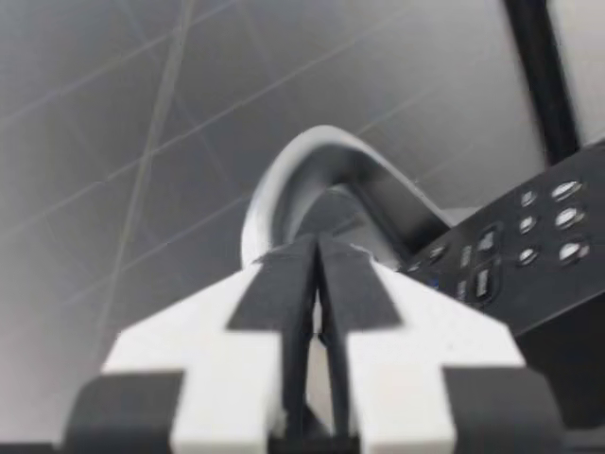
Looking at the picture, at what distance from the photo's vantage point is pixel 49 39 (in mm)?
286

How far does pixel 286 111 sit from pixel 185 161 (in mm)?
63

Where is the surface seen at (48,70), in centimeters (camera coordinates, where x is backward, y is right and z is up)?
(-29.1, -13.1, 7.4)

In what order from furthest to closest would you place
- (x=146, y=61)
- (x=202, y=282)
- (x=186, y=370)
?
(x=202, y=282), (x=146, y=61), (x=186, y=370)

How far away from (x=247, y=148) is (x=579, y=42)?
8.40 inches

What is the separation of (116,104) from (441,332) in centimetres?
27.4

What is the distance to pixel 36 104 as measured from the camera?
0.295 meters

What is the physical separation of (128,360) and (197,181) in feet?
0.919

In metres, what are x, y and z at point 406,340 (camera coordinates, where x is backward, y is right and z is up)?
(-0.067, 0.010, -0.013)

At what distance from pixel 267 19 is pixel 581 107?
0.686 feet

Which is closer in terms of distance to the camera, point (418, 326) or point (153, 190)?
point (418, 326)

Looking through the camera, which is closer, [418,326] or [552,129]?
[418,326]

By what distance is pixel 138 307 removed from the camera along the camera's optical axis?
35.7 centimetres

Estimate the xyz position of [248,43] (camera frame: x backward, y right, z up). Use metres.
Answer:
(-0.316, -0.038, 0.094)

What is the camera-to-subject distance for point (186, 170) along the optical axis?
0.332m

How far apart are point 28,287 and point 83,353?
54 millimetres

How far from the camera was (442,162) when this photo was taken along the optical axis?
380mm

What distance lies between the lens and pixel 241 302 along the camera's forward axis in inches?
3.11

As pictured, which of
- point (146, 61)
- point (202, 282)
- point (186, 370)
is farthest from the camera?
point (202, 282)

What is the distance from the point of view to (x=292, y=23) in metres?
0.319

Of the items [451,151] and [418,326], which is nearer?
[418,326]

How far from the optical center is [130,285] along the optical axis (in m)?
0.349

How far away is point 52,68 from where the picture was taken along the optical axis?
0.955ft
